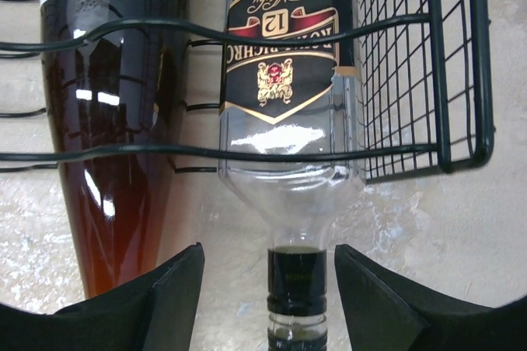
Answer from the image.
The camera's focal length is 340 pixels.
Measuring each object's horizontal distance from the right edge of the image, which is farther, the bottle at pixel (113, 81) or the gold-and-dark label at pixel (278, 78)?

the bottle

Imagine looking back at the camera from the far side of the scene. Would the gold-and-dark label at pixel (278, 78) be on your left or right compared to the bottle at pixel (113, 81)?

left

